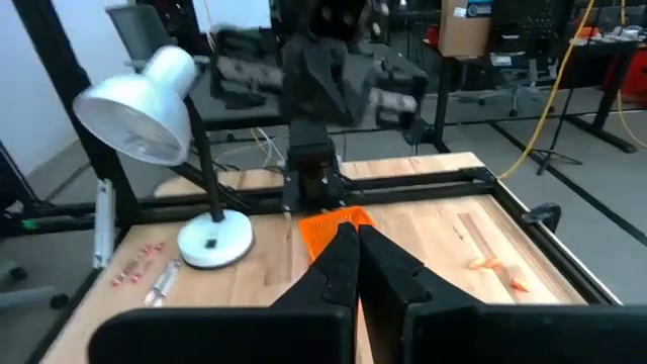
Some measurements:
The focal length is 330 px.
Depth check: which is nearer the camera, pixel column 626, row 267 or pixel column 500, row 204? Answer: Pixel column 500, row 204.
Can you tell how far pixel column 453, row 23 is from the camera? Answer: ~203.0cm.
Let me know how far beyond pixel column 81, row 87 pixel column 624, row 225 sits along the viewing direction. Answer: ~132.2cm.
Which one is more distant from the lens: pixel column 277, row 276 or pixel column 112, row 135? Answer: Pixel column 277, row 276.
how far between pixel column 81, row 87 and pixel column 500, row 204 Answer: ~76.0cm.
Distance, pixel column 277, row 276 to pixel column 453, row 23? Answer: ~207.4cm.
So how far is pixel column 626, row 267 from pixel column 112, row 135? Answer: ~212.7cm.
